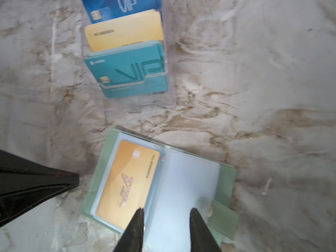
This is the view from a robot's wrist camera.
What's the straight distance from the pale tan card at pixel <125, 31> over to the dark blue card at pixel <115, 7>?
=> 36 millimetres.
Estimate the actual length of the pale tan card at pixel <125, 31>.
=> 88 millimetres.
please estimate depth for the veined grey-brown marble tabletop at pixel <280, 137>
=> 158 millimetres.
